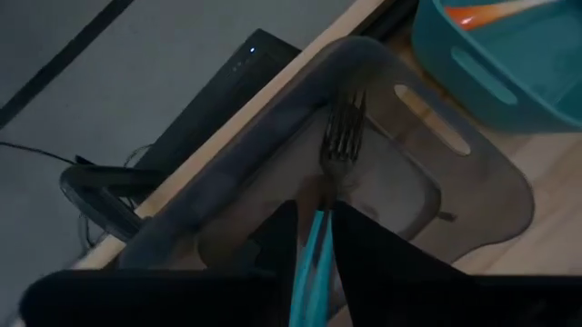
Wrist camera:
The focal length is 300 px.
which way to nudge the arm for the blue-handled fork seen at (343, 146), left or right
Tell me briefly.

Right, as far as I can tell.

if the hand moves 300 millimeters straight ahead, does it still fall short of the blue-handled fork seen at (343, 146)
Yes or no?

no

